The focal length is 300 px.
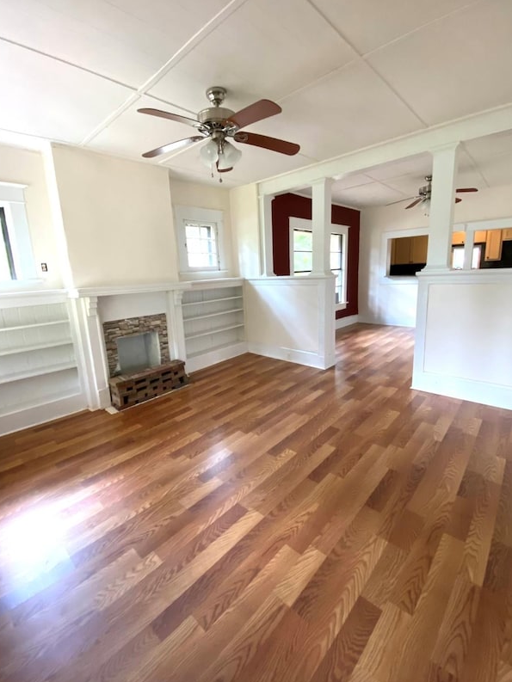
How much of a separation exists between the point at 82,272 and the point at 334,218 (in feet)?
16.1

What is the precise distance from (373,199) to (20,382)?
6327mm

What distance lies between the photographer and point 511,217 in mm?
4987

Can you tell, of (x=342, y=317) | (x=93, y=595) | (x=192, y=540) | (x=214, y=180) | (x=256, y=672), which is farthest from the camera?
(x=342, y=317)

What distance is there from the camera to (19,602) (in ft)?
4.56

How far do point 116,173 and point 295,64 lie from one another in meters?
2.25

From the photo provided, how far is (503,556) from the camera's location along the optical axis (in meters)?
1.54

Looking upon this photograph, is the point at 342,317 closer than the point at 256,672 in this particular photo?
No

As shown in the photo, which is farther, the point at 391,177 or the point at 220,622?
the point at 391,177

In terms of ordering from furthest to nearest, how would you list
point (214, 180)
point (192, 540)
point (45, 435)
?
point (214, 180) > point (45, 435) > point (192, 540)

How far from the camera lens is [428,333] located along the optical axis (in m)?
3.26

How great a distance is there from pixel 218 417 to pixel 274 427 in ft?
1.94

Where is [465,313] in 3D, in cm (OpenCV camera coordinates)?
(209, -28, 302)

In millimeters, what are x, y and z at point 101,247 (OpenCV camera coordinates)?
(-1684, -1031, 3181)

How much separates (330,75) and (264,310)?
3.09m

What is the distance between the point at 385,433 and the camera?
2.61 metres

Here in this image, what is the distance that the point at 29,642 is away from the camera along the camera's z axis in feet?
4.07

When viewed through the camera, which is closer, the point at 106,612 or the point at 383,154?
the point at 106,612

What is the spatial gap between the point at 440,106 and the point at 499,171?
8.61 feet

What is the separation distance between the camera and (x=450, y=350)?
3178mm

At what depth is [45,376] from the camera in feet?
10.4

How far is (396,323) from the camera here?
6823 mm

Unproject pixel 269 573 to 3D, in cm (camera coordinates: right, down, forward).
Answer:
(6, 112, 149)
